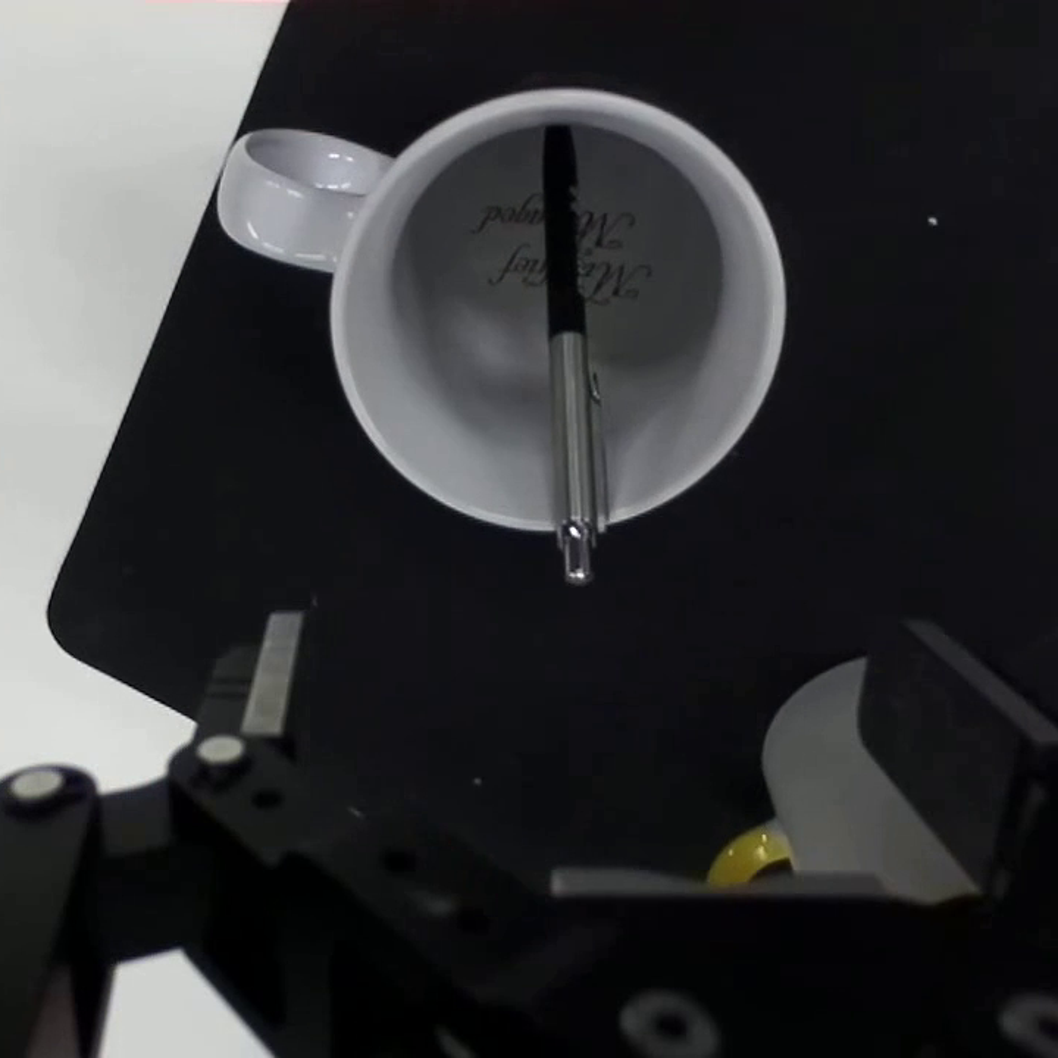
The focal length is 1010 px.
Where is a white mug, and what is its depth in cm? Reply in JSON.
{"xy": [453, 372], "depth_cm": 28.1}
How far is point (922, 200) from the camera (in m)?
0.266
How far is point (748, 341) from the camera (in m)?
0.204
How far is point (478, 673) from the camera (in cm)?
35.4
